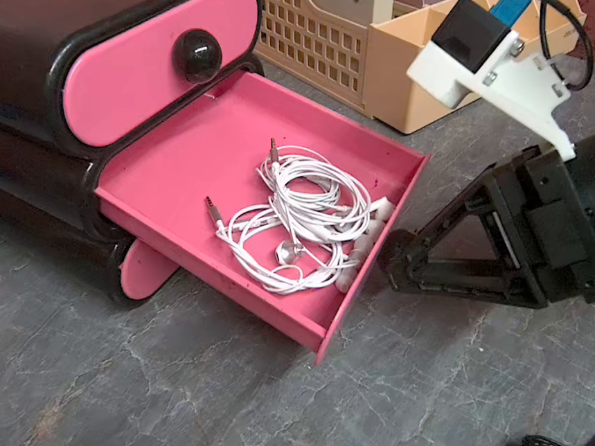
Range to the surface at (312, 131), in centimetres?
Approximately 36.7 cm.
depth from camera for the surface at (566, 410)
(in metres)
About 0.287 m from the camera.
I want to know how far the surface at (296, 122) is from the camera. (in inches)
I'd estimate 14.6 in.
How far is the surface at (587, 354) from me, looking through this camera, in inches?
It's 12.4 in away.
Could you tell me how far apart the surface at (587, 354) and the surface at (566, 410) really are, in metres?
They're about 0.046 m apart.
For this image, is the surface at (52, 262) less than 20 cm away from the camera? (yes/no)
No.
